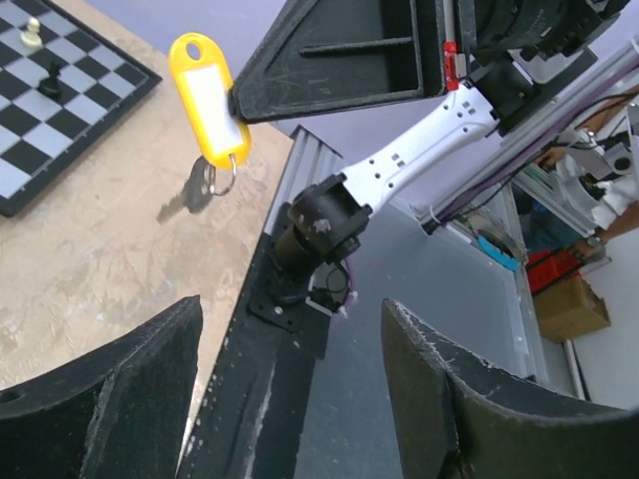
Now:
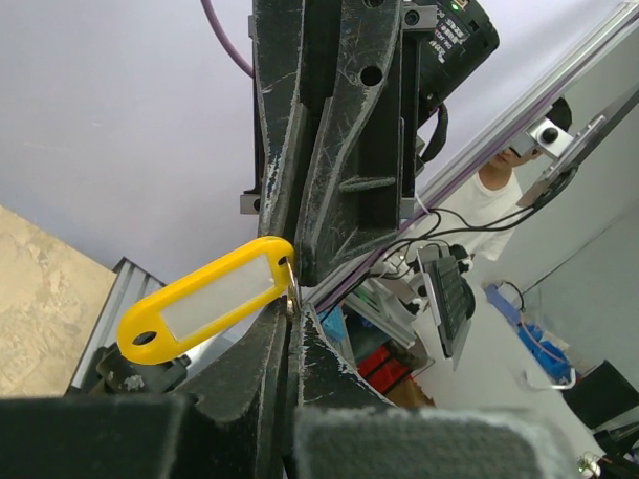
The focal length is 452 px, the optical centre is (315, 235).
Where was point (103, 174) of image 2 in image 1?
hidden
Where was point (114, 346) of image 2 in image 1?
[299, 196]
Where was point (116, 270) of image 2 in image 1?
[293, 137]
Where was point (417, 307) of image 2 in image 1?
[603, 192]
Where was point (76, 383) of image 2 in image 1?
[268, 230]
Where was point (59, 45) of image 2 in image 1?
out of view
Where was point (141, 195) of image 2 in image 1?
hidden
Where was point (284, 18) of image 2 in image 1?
moved
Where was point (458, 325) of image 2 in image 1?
out of view
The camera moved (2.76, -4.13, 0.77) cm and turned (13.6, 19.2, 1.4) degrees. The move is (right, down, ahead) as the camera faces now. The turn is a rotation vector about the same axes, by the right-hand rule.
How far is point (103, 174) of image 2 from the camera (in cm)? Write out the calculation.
In image 1: hidden, so can't triangulate
Depth by eye ≈ 69.1 cm
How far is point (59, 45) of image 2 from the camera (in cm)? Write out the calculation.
In image 1: out of view, so can't triangulate
Depth by eye ≈ 59.5 cm
